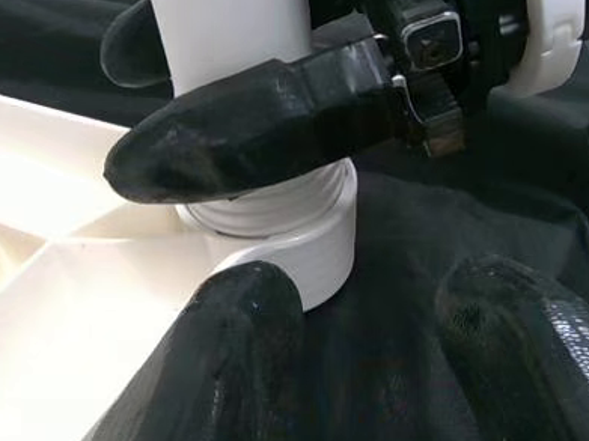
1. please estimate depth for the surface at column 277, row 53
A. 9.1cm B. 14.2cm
B
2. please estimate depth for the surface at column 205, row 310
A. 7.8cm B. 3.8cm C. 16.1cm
A
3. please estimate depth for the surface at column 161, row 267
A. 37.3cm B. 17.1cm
B
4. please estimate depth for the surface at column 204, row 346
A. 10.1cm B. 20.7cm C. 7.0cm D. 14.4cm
C
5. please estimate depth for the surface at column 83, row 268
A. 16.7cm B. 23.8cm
A
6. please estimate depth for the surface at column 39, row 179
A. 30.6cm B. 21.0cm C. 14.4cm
B
